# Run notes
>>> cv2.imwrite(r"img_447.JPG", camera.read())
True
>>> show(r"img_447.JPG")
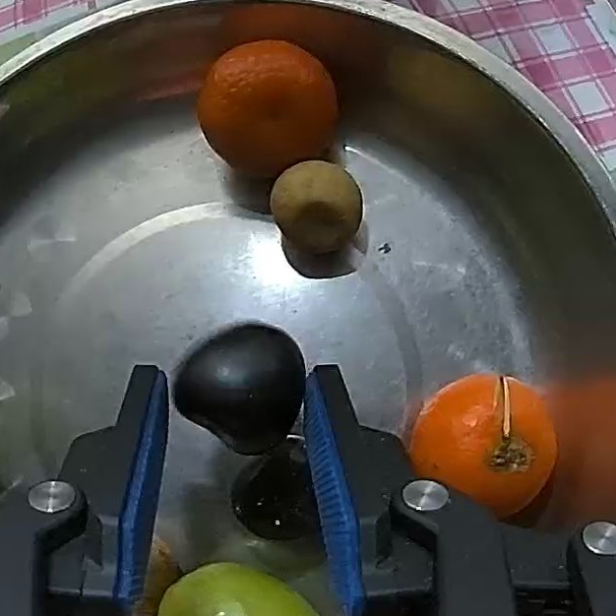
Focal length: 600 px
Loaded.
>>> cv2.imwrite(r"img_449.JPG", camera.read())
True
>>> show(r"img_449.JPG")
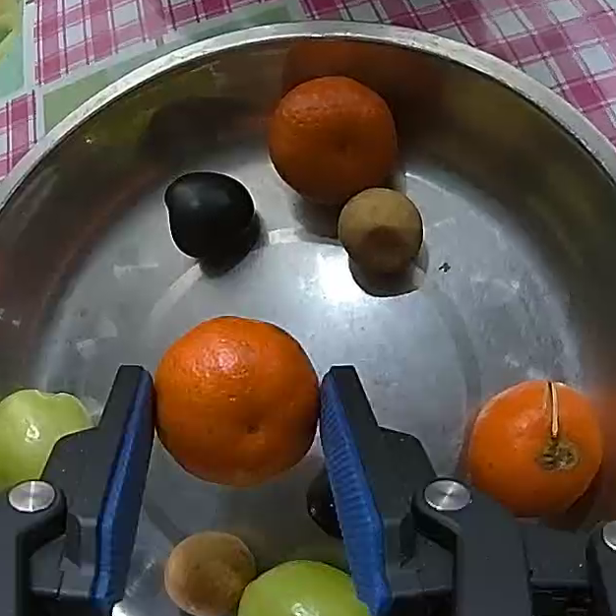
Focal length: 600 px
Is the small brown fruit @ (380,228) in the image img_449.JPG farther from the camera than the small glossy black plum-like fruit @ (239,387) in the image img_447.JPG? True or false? true
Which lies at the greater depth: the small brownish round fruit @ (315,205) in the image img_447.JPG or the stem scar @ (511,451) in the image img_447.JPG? the small brownish round fruit
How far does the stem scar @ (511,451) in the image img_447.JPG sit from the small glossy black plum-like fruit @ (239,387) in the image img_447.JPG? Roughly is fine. 64 mm
